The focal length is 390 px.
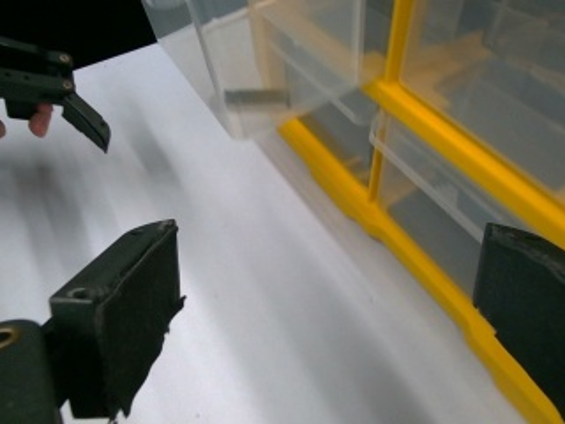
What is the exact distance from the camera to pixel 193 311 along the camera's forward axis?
259mm

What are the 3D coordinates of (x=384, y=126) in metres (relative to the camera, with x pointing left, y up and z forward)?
(-0.054, 0.045, 0.202)

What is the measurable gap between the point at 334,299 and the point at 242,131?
136mm

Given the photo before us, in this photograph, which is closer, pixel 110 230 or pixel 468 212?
pixel 468 212

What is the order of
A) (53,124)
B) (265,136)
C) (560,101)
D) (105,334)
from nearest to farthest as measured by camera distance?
(105,334) < (560,101) < (265,136) < (53,124)

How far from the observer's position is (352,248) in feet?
0.91

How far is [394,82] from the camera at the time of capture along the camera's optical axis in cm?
19.2

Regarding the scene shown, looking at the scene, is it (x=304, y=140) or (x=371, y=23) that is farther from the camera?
(x=304, y=140)

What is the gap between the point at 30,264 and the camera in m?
0.29

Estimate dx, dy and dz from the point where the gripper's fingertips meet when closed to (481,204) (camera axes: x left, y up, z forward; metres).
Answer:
(-0.076, 0.010, 0.054)

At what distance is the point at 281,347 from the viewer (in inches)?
9.44

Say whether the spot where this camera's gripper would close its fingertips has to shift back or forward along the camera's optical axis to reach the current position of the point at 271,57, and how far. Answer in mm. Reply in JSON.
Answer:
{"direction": "forward", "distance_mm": 47}

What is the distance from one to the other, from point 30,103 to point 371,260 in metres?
0.27

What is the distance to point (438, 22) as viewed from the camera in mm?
157

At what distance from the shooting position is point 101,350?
0.210ft

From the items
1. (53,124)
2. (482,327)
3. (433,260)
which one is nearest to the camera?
(482,327)

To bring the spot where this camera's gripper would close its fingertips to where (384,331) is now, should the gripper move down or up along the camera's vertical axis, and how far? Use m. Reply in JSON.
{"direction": "down", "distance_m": 0.068}

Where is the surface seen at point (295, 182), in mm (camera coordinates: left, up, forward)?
(-11, 24, 322)

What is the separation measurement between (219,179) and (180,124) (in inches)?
3.50

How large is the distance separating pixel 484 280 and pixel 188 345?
0.661 ft

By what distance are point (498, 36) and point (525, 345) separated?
0.11m

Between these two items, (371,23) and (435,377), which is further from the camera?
(435,377)

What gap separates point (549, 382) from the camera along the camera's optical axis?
72 mm

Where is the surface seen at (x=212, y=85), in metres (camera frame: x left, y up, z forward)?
(0.029, 0.053, 0.162)

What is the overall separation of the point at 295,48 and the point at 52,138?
1.056ft

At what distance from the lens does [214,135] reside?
1.203 feet

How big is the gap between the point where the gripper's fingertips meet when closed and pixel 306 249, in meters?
0.17
